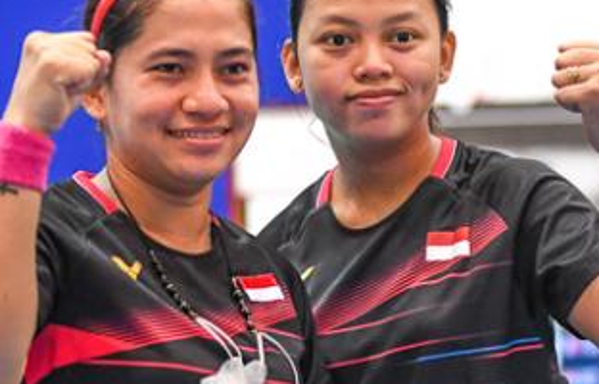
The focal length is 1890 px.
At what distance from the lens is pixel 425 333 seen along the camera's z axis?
2380 mm

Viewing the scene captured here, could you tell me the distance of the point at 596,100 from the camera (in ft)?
6.92

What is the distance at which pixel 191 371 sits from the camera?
2005 mm

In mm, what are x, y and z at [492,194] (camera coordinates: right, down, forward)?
(250, 4, 2453)

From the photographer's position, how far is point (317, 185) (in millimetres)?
2703

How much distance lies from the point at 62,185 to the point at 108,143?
8cm

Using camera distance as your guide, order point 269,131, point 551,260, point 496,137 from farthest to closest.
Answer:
point 496,137 → point 269,131 → point 551,260

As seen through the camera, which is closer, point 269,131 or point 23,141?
point 23,141

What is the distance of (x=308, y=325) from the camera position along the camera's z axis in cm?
230

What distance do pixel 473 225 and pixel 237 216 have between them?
14.4 meters

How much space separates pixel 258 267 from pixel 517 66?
701 inches

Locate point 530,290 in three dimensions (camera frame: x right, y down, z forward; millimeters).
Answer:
(291, 124, 2381)

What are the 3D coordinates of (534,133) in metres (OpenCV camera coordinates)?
(3.03, -0.75, 24.43)

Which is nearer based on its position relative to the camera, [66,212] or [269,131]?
[66,212]

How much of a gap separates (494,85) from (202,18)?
1795 centimetres

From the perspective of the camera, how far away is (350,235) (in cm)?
254

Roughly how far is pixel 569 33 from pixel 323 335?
1739 cm

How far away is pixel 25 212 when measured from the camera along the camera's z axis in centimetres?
184

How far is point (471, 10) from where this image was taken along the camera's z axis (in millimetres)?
20150

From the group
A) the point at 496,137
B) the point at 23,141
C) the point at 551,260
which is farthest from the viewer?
the point at 496,137

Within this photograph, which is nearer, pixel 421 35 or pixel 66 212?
pixel 66 212

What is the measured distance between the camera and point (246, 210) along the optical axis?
51.7 feet

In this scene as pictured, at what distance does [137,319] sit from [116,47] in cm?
33
